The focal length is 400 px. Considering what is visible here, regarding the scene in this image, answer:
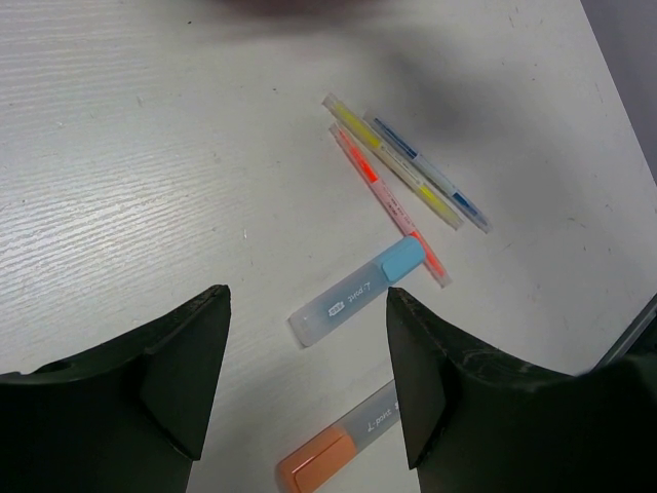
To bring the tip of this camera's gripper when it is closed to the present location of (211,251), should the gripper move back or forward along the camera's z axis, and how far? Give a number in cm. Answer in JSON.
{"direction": "forward", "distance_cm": 9.0}

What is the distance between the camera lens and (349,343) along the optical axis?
273 mm

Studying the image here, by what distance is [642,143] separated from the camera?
0.56 meters

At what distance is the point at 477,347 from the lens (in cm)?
8.9

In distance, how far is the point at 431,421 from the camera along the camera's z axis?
87 millimetres

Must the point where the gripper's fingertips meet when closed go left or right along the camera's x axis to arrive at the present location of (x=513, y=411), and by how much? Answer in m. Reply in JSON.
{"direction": "right", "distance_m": 0.029}

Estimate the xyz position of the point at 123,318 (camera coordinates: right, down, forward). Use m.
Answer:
(-0.103, 0.036, 0.210)

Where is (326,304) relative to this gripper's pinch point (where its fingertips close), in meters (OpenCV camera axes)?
(0.009, 0.018, 0.108)

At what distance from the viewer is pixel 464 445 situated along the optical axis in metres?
0.07

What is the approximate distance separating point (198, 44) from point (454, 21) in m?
0.27

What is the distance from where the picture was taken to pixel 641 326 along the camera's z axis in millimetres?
463

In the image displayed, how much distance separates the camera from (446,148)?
1.165 ft

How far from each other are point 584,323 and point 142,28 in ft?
1.53

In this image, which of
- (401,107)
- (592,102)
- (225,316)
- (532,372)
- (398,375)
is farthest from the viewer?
(592,102)

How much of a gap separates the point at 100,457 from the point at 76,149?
195mm

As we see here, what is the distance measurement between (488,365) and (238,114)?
0.23m

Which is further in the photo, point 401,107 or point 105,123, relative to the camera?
point 401,107

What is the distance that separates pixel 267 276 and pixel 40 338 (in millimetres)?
121

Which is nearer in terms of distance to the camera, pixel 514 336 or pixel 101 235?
pixel 101 235

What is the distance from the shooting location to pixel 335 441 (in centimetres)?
24.0

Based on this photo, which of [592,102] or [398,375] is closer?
[398,375]

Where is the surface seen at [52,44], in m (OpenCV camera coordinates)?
(-0.146, -0.112, 0.217)

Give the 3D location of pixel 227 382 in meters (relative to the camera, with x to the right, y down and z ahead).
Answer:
(-0.053, 0.075, 0.230)

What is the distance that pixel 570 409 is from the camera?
4.3cm

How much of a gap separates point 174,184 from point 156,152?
0.02 metres

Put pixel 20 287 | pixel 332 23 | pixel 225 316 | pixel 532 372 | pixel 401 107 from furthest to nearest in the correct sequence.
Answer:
pixel 401 107 > pixel 332 23 > pixel 20 287 > pixel 225 316 > pixel 532 372

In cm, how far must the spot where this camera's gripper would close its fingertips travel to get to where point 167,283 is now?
10.9
